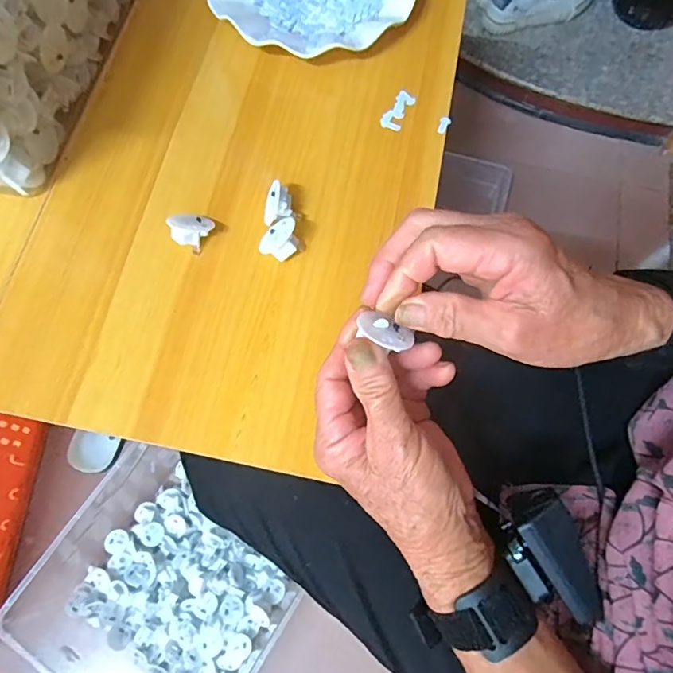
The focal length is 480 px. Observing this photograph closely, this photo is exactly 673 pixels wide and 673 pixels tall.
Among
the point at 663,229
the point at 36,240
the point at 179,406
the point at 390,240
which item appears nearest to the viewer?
the point at 390,240

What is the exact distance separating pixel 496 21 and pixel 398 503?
1.134 meters

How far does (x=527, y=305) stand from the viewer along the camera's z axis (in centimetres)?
23.2

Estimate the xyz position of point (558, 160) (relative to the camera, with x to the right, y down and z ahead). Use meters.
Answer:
(0.468, -0.371, 1.014)

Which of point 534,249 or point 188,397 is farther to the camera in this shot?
point 188,397

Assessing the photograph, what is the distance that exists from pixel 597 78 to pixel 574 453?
98.0 centimetres

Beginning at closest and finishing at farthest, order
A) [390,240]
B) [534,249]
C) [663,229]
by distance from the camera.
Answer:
1. [534,249]
2. [390,240]
3. [663,229]

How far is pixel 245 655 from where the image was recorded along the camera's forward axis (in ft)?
2.152

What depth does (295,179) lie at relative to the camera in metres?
0.387

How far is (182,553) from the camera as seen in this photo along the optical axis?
721mm

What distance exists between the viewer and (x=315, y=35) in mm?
427

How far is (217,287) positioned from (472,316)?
19.3 cm

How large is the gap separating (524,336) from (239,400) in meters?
0.189

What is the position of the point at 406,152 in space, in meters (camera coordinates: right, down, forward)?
(0.058, -0.151, 0.396)

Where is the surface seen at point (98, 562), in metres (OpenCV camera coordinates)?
(-0.355, 0.337, 0.718)

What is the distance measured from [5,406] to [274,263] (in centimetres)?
20.6

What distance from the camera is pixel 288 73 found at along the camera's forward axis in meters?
0.425

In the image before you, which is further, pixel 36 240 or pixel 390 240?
pixel 36 240

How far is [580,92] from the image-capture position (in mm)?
994

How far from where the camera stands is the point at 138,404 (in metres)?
0.325

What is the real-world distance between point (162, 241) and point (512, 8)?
102.5 centimetres

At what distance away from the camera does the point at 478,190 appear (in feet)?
3.257
